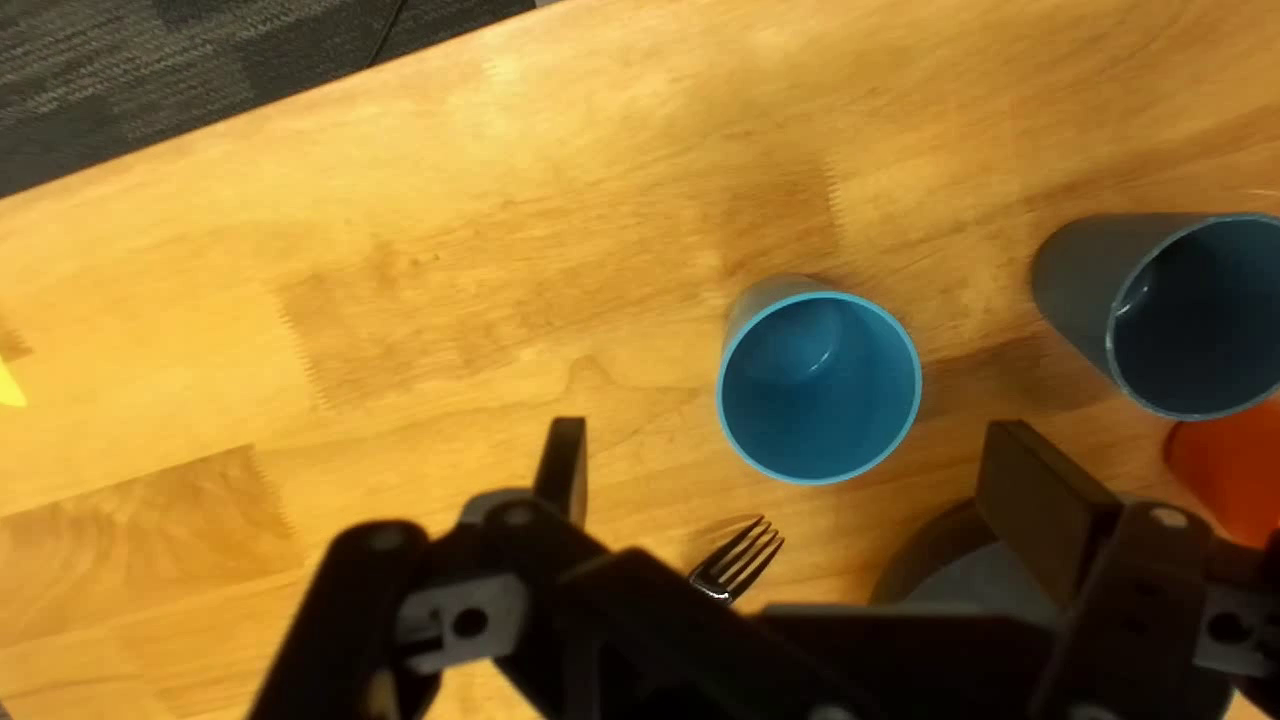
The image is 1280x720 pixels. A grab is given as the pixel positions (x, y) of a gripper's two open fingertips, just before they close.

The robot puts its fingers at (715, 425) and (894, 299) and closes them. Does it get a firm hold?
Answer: Yes

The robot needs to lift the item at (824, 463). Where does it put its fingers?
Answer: [[708, 415], [905, 315]]

